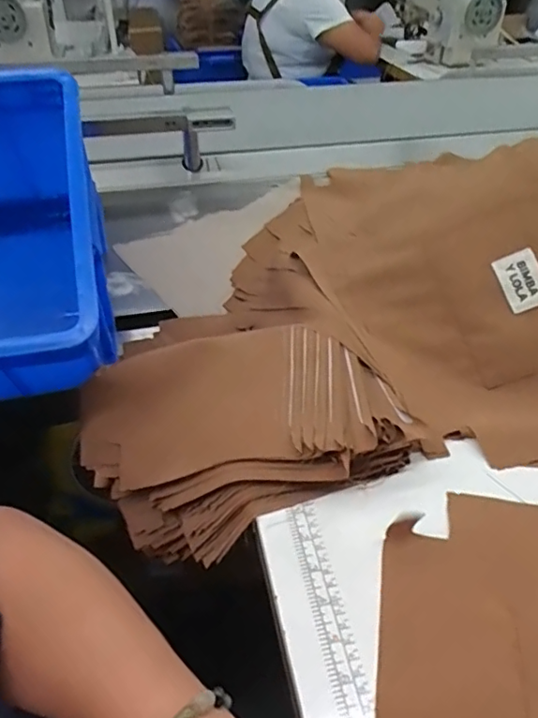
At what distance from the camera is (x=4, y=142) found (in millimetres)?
789

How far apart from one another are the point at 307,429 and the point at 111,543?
1.673 feet

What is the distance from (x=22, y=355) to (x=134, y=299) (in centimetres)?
25.5

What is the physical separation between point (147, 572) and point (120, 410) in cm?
42.0

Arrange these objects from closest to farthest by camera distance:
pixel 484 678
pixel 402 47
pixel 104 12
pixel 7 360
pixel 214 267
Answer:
pixel 484 678, pixel 7 360, pixel 214 267, pixel 104 12, pixel 402 47

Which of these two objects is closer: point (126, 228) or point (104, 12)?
point (126, 228)

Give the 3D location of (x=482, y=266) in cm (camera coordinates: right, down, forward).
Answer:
(22.1, -9.6, 56.2)

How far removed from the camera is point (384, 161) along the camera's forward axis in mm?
880

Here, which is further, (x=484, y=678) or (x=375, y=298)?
(x=375, y=298)

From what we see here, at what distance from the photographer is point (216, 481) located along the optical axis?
456mm

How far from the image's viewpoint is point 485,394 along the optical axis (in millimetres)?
521

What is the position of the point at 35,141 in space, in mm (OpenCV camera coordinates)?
(-332, -310, 769)

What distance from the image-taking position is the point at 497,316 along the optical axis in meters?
0.543

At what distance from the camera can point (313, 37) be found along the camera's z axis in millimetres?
1708

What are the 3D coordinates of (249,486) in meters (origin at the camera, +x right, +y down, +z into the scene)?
(-0.016, 0.104, 0.442)

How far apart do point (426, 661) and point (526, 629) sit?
0.071 m

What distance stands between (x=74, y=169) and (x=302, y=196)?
36.7cm

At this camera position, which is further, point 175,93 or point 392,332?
point 175,93

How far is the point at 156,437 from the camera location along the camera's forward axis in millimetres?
514

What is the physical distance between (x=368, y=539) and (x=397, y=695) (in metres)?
0.106

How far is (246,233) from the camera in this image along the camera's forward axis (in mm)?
784

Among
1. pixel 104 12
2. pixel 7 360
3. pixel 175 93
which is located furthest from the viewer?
pixel 104 12

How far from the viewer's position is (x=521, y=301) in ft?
1.767
